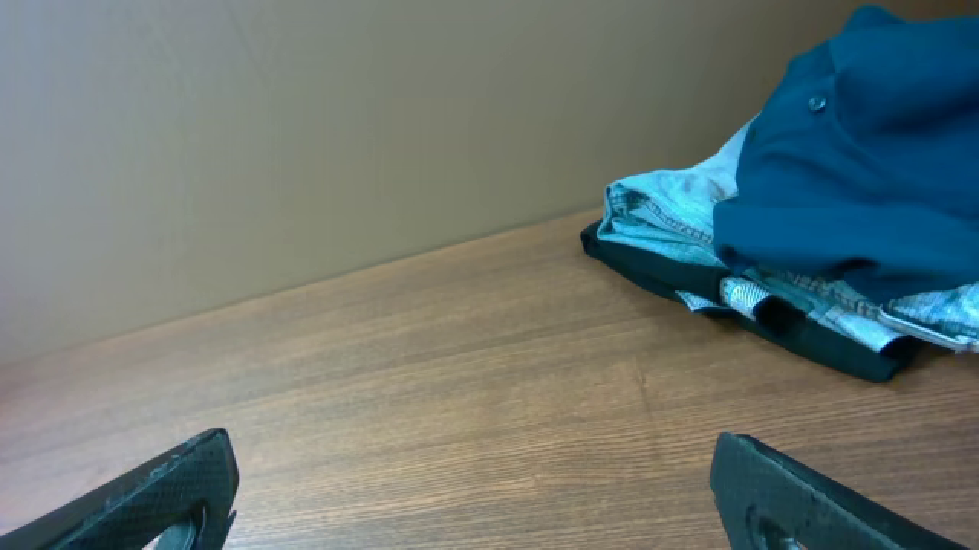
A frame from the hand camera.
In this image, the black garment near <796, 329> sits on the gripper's right.
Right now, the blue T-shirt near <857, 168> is 29.5 centimetres from the gripper tips.
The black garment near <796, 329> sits 30.9 centimetres from the camera.
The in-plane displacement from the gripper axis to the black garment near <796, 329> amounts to 19.4 centimetres to the right and 8.9 centimetres down.
